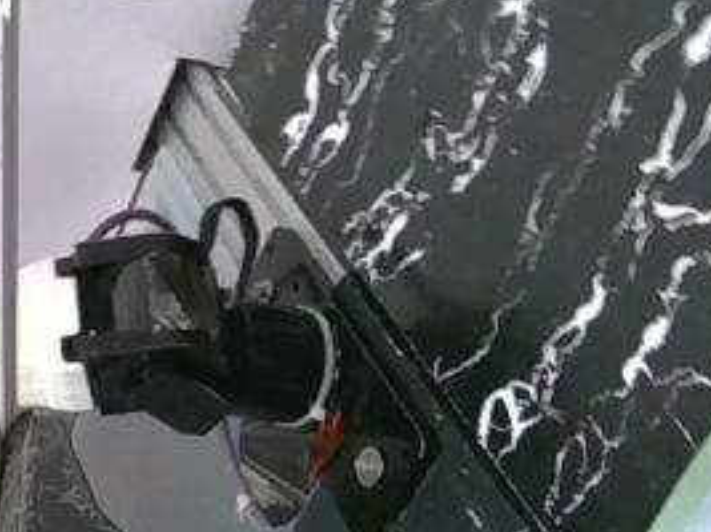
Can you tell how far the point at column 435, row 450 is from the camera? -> Roughly 55 centimetres from the viewpoint.
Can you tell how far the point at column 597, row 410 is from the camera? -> Roughly 48 centimetres from the viewpoint.
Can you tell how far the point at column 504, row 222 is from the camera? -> Roughly 54 centimetres from the viewpoint.
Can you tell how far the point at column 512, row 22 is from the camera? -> Roughly 56 centimetres from the viewpoint.
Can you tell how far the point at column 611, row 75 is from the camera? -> Roughly 51 centimetres from the viewpoint.
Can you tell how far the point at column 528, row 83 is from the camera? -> Roughly 55 centimetres from the viewpoint.
